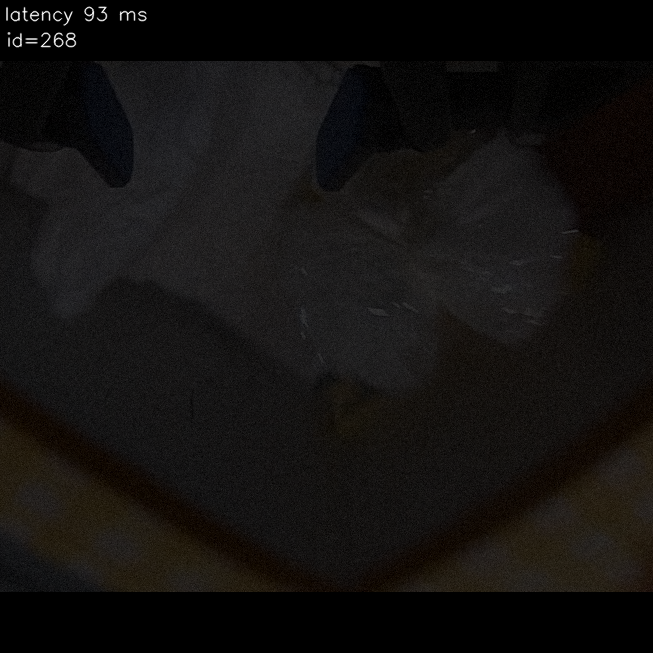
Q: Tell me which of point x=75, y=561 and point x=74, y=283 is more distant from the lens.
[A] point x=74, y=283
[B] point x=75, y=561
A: [B]
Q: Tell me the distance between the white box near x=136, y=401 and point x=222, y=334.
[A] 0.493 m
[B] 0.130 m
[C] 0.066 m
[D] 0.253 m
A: [C]
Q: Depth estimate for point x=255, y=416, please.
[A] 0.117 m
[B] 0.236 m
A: [B]
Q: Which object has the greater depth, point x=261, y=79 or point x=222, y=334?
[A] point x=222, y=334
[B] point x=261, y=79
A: [A]
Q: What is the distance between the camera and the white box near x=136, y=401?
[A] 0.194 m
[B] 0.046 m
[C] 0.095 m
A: [A]
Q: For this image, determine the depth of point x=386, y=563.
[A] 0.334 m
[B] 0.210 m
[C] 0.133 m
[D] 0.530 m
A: [B]
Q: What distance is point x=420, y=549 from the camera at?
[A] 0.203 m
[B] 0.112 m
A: [A]
